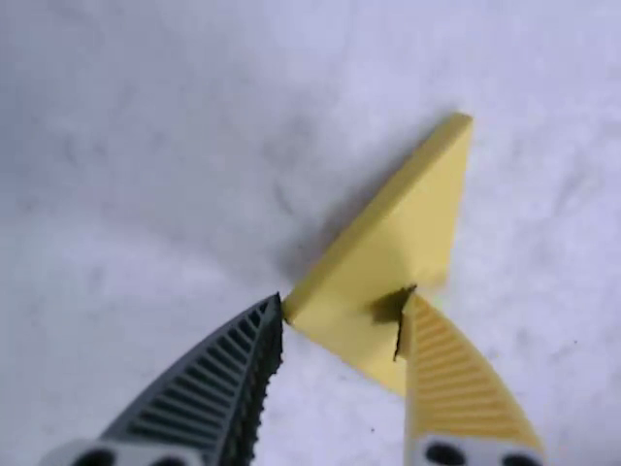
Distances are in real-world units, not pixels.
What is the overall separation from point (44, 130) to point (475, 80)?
0.102 metres

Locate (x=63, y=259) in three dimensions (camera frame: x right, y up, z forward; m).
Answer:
(-0.069, -0.007, 0.123)

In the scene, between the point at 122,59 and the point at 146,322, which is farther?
the point at 146,322

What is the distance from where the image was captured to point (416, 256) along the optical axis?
0.369ft

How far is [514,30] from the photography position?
0.094 meters

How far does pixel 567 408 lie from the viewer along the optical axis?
14.4 centimetres

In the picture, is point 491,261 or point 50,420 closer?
point 491,261

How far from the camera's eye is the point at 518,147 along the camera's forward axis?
0.345 ft

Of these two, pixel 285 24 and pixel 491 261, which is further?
pixel 491 261

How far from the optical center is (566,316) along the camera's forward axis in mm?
127

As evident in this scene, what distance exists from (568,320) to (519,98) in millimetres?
68

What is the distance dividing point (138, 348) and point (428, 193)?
98 millimetres

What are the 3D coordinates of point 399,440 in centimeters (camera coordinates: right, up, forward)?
(3.1, -7.1, 15.2)

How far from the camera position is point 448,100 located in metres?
0.101

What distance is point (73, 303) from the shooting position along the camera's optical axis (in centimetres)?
12.9

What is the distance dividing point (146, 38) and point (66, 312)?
0.272 feet

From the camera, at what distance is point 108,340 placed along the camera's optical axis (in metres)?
0.135

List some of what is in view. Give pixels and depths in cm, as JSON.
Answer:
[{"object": "yellow triangle", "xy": [398, 223], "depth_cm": 10.5}]
